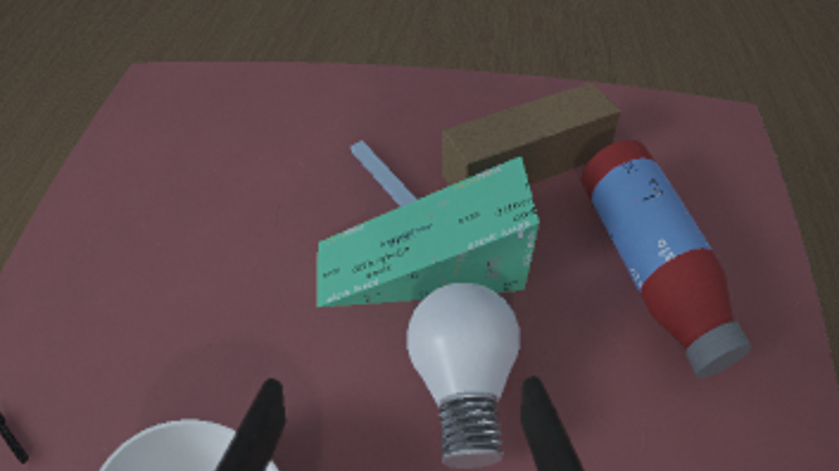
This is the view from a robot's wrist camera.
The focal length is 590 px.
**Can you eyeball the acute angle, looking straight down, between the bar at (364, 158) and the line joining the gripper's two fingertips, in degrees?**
56 deg

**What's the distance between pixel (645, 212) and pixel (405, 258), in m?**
0.123 metres

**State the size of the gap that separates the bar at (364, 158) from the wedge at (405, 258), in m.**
0.010 metres

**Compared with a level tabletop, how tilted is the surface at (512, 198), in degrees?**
27 deg

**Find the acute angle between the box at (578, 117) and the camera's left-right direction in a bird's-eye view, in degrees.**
25 deg

